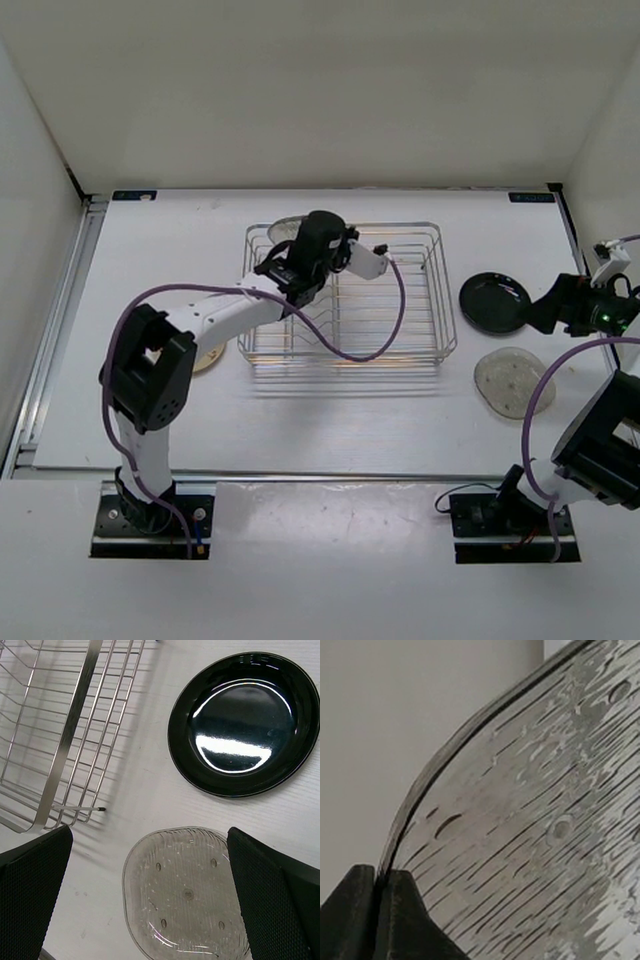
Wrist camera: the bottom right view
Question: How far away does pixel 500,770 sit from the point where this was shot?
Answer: 154 millimeters

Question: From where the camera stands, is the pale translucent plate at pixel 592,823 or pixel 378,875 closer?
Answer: pixel 378,875

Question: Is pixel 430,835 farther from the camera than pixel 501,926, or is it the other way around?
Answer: pixel 501,926

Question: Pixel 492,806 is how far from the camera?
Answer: 159 millimeters

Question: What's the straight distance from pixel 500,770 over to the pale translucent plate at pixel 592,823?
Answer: 48 millimeters

